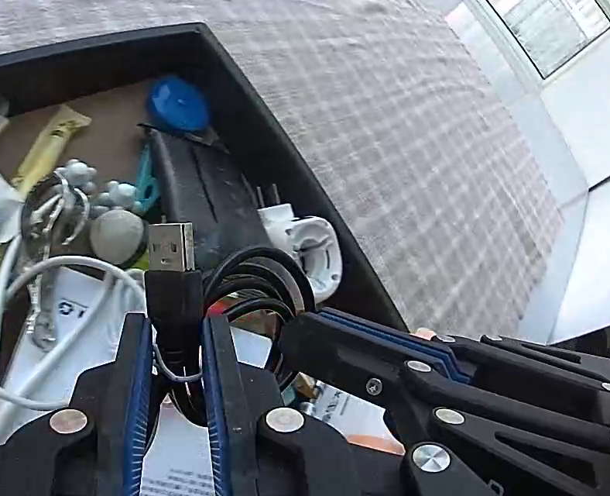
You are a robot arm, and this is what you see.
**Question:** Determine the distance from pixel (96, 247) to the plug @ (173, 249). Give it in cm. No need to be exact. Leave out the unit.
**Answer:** 9

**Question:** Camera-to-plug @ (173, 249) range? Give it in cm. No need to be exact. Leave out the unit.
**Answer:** 13

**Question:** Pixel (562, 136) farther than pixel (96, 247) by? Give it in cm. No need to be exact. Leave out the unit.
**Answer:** 104

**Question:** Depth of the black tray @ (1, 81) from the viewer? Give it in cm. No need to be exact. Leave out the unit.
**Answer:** 22

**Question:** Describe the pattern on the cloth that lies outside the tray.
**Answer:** The cloth has a pale checked pattern of light lines on a greyish background.

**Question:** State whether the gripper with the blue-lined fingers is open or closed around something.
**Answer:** Closed on a black cable

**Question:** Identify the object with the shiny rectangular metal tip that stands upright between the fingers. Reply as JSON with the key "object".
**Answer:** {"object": "USB connector"}

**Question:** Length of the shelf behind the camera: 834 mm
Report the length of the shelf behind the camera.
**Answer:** 834 mm

